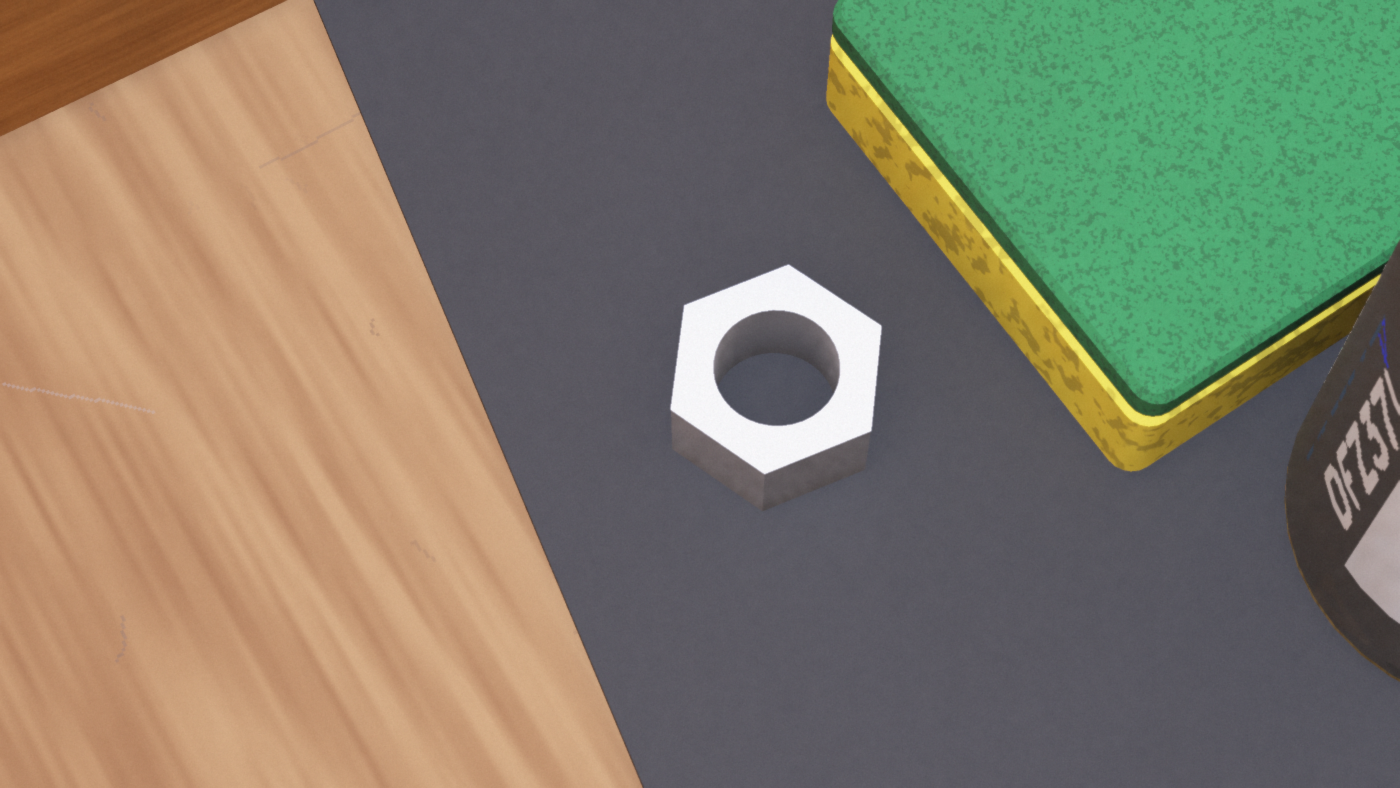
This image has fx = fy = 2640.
So is the nut @ (788, 329) further from the camera than 78 centimetres, would you say?
No
How far is the surface at (1014, 302) from where the picture was taken in centimeters?
34.7 centimetres
Estimate the camera's range to the surface at (759, 76). I need it in centimeters.
37.3 centimetres
